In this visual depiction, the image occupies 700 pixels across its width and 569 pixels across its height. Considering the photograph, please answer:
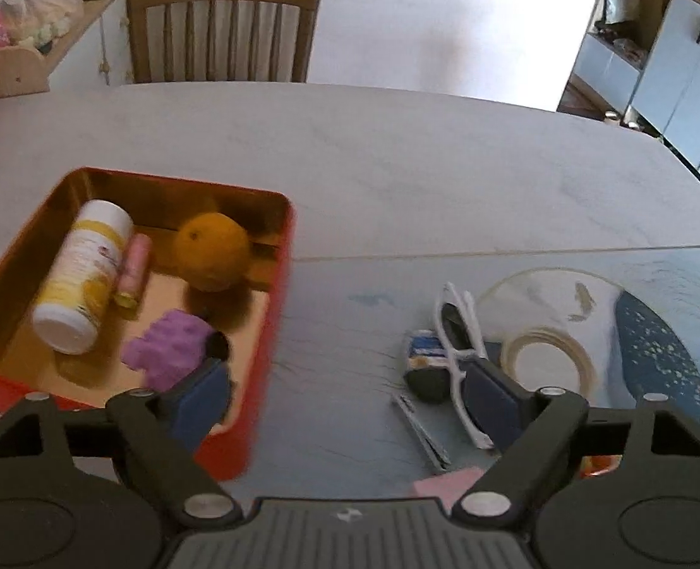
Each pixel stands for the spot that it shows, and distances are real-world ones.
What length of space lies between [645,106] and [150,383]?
2.866m

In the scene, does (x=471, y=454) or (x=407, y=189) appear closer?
(x=471, y=454)

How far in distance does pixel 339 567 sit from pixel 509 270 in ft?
1.225

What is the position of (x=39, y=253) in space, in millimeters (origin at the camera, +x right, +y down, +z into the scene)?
(-224, -18, 287)

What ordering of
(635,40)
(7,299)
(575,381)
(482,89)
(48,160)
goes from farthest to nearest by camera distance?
(635,40) → (482,89) → (48,160) → (575,381) → (7,299)

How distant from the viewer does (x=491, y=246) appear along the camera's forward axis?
0.409m

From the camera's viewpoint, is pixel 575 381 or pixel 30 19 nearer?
pixel 575 381

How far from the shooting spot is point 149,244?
32.8 cm

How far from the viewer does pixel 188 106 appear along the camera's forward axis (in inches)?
19.48

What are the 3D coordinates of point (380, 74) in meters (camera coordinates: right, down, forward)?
(0.086, -0.578, 1.216)

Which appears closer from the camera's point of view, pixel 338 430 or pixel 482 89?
pixel 338 430

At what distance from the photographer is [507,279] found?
38.5cm

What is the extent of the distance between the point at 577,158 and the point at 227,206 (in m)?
0.456

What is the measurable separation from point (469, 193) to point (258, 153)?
0.704 ft

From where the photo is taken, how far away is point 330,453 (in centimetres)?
26.9

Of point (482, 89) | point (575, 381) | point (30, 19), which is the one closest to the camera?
point (575, 381)

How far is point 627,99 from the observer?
232.3 cm

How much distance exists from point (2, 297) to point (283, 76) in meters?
0.983

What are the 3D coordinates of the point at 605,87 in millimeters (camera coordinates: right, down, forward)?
(1628, -1217, 2481)

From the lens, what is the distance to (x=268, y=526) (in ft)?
0.185

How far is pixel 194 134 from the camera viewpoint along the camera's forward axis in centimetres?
45.9

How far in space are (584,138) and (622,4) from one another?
276.2cm

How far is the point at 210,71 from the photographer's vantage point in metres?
1.052
